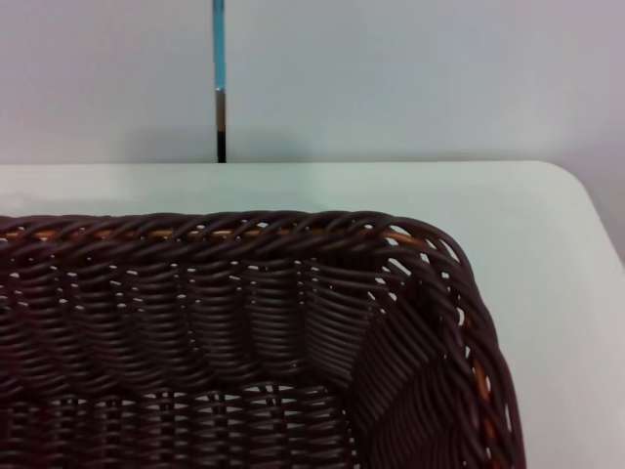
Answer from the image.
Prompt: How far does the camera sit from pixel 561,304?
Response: approx. 0.414 m

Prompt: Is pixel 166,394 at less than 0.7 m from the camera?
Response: yep

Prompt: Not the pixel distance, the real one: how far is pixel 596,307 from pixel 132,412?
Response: approx. 0.316 m

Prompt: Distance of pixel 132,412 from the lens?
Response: approx. 0.369 m

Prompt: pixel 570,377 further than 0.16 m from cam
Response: yep

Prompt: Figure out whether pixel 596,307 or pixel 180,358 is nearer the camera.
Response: pixel 180,358

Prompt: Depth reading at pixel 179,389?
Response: approx. 0.375 m

